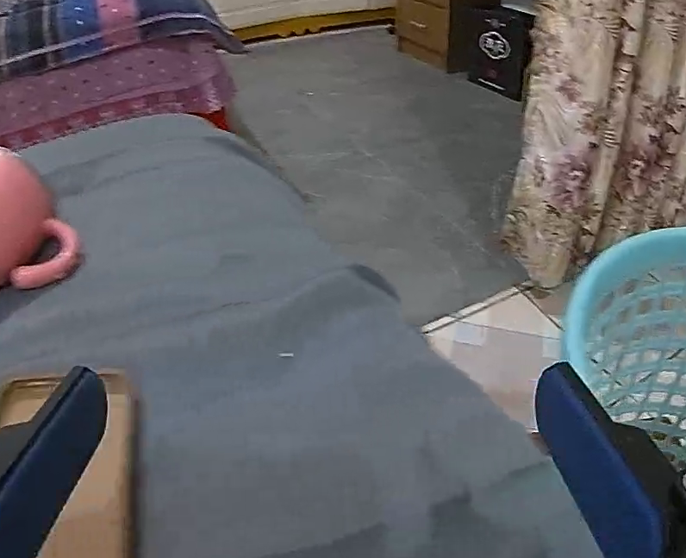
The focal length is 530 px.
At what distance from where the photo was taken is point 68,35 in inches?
36.85

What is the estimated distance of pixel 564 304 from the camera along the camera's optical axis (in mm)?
961

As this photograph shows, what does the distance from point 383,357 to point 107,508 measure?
140 millimetres

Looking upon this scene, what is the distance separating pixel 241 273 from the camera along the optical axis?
0.290 metres

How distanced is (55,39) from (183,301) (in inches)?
38.71

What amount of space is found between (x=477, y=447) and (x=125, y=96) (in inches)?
43.57

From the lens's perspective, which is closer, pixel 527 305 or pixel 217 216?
pixel 217 216

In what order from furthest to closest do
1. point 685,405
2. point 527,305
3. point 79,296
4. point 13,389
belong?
point 527,305
point 685,405
point 79,296
point 13,389

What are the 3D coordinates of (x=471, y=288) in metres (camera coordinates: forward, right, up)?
(1.044, 0.257, -0.021)

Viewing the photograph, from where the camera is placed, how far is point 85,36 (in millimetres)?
946

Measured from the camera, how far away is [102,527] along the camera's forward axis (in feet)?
0.578

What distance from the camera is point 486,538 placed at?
17.6 cm

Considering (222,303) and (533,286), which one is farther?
(533,286)

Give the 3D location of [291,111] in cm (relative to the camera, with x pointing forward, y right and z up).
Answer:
(173.7, -17.2, 56.5)

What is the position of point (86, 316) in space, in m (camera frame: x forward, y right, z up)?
(0.265, -0.138, -0.023)

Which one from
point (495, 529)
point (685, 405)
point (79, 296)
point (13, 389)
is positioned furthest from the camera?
point (685, 405)

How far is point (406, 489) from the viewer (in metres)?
0.195

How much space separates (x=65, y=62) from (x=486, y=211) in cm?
102.6

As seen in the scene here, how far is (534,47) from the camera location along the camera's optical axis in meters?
0.735

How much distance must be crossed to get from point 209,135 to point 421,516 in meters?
0.350

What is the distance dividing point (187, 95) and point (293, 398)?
1039mm

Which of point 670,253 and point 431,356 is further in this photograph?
point 670,253

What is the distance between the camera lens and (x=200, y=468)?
201 millimetres
